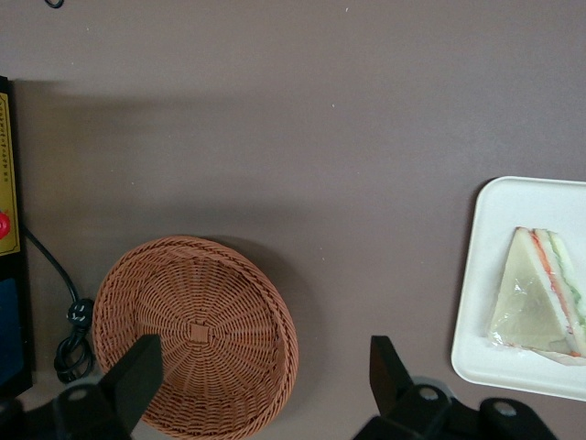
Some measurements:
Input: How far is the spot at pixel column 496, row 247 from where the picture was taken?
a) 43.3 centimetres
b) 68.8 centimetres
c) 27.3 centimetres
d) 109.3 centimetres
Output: a) 43.3 centimetres
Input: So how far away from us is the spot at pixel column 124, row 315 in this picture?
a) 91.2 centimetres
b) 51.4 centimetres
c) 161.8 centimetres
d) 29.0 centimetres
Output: b) 51.4 centimetres
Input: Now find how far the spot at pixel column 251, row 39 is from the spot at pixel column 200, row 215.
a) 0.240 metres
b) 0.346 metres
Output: a) 0.240 metres
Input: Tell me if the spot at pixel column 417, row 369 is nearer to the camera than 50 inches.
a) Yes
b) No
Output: a) Yes
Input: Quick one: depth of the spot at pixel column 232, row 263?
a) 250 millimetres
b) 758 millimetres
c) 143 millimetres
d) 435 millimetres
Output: d) 435 millimetres
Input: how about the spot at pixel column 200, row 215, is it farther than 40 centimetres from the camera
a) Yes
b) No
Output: a) Yes
